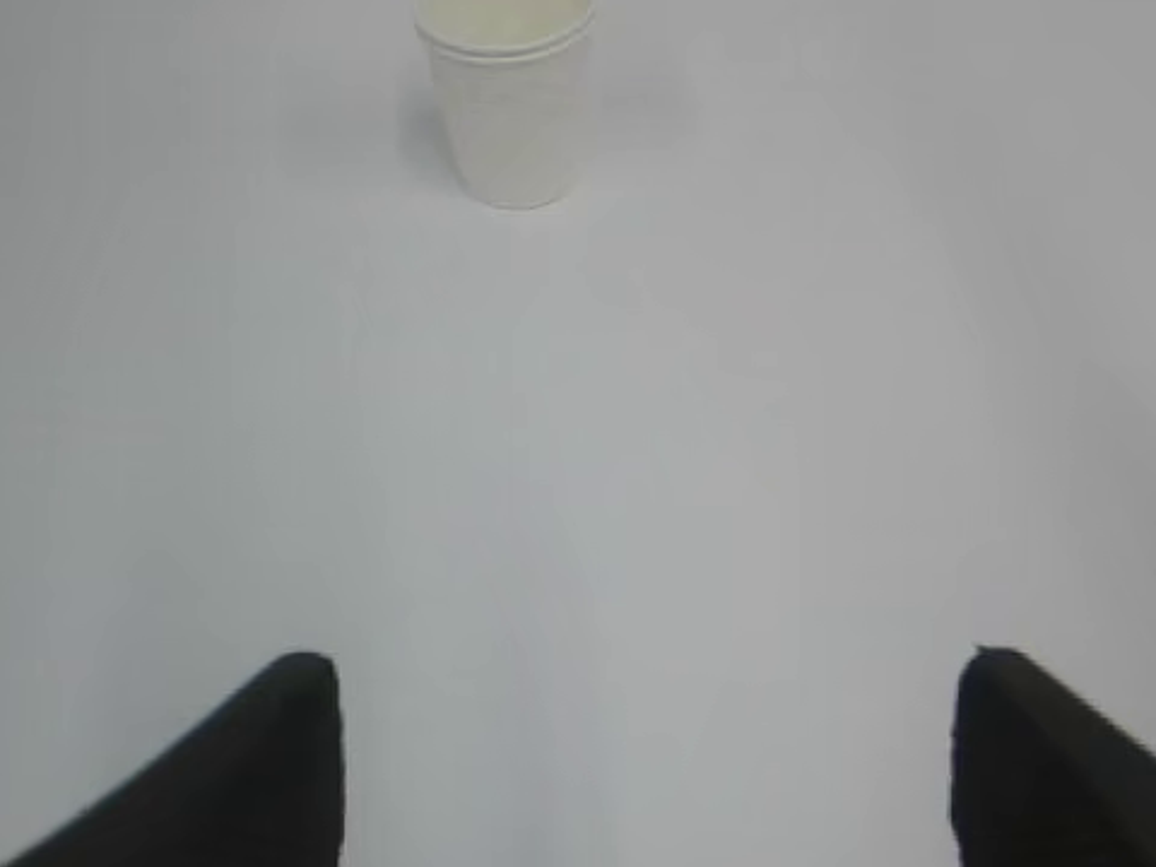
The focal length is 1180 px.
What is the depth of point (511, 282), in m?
0.49
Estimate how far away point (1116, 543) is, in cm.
41.3
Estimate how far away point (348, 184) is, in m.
0.53
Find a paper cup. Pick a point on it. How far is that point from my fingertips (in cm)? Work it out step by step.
Where the fingertips would meet: at (653, 778), depth ≈ 12.0 cm
Paper cup: at (509, 80), depth ≈ 46.6 cm
Ahead = object depth − fingertip depth = 46.6 − 12.0 = 34.6 cm
Right of the fingertips ≈ -4.9 cm
Down from the fingertips ≈ -17.2 cm
Total distance = √(ahead² + right² + down²) = √(34.6² + (-4.9)² + (-17.2)²) = 38.9 cm
